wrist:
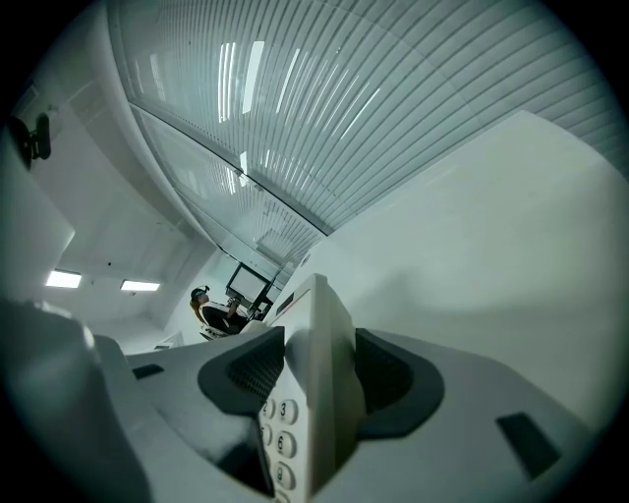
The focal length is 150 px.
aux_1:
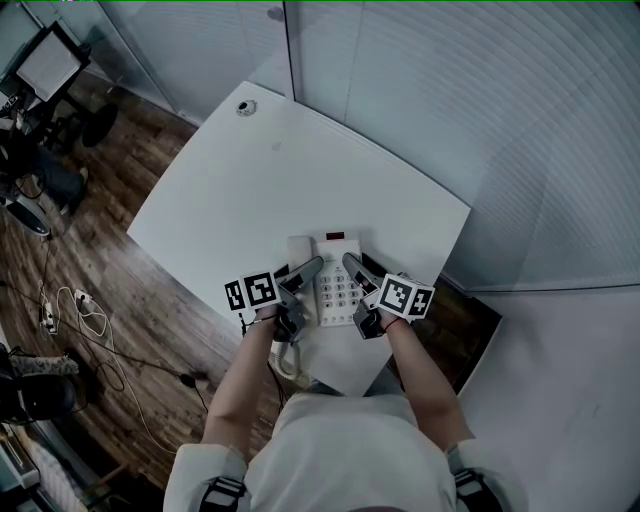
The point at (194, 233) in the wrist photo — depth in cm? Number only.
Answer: 373.6
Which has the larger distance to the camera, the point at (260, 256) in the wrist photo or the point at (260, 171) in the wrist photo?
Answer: point at (260, 256) in the wrist photo
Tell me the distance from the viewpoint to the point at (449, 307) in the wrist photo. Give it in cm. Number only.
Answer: 8.8
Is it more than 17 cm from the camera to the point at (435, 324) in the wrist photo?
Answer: nope
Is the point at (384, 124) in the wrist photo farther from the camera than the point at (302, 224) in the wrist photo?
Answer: nope
